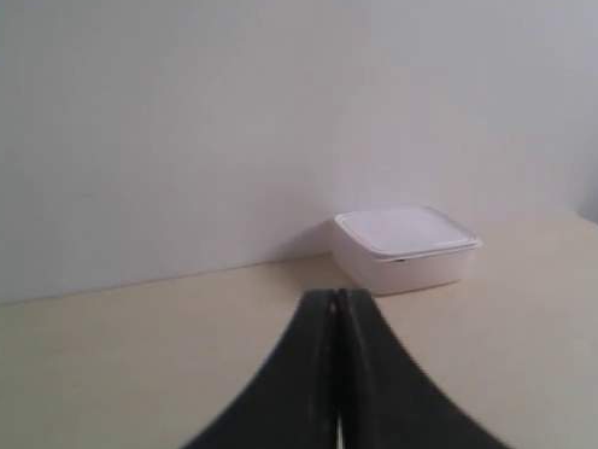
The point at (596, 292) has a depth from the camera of 0.827 meters.
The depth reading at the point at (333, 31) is 0.695 meters.
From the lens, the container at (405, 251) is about 0.753 meters away.
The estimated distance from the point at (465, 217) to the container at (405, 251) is 0.241 meters.
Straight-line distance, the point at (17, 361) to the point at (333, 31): 0.483 meters.
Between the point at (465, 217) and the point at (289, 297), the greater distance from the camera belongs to the point at (465, 217).
